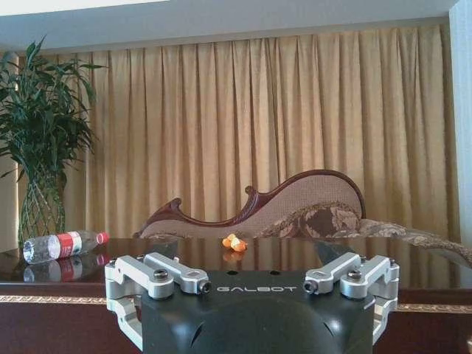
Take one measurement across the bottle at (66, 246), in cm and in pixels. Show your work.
Actual span ≈ 6.0 cm
Edges: (64, 233), (68, 256)
Span in pixels = √((68 − 64)² + (256 − 233)²) = 23 px
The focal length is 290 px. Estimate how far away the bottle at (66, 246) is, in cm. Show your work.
Distance = focal length × actual span / span in pixels = 290 × 6.0 / 23 = 75.7 cm
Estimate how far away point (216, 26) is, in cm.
240.0
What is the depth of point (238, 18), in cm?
226.7
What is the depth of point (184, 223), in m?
2.172
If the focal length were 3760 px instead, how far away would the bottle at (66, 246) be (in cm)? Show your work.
Distance = focal length × actual span / span in pixels = 3760 × 6.0 / 23 = 980.9 cm
